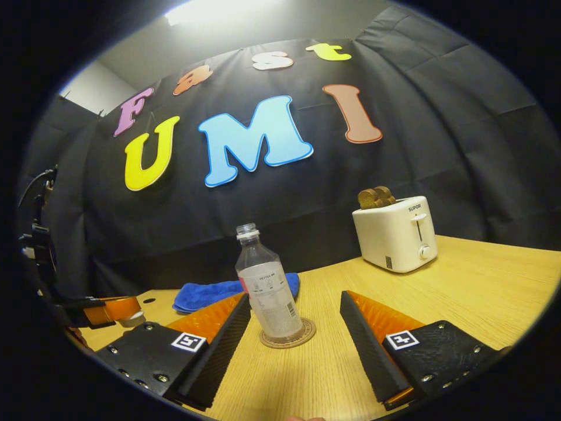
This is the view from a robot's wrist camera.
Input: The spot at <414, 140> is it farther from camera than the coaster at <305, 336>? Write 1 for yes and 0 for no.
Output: 1
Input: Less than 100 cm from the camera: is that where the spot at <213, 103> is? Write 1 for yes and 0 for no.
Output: 1
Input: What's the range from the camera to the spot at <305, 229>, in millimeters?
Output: 542 mm.
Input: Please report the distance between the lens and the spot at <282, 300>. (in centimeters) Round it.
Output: 19 cm.
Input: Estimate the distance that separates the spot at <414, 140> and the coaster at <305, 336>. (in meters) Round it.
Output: 0.73 m.
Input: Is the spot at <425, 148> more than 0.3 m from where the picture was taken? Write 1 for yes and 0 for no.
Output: 1
